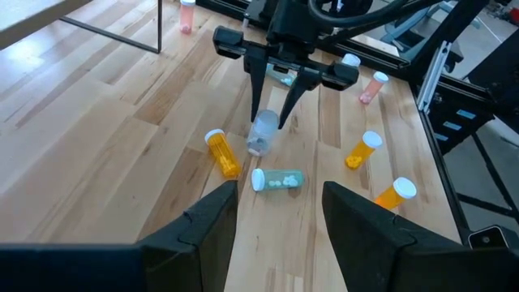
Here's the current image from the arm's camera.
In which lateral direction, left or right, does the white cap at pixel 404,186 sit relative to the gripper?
right
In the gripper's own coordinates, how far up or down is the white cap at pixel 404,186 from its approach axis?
97 mm down
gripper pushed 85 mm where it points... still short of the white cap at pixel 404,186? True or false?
true
